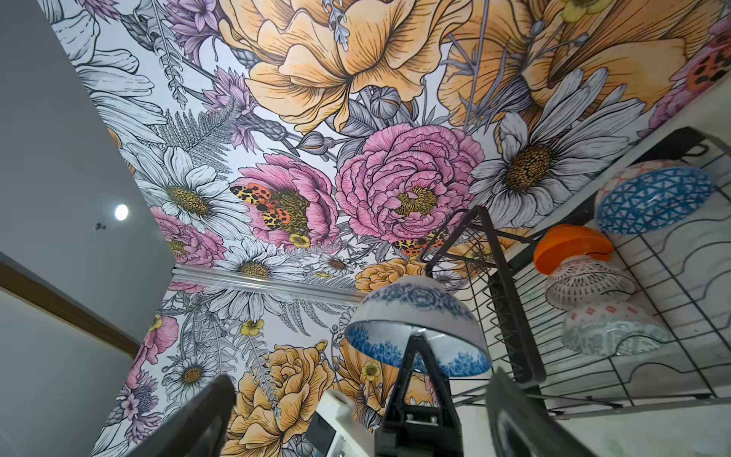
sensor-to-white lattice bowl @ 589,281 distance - 377 millimetres
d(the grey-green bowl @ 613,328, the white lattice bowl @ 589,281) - 66 millimetres
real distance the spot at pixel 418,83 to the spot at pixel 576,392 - 574 millimetres
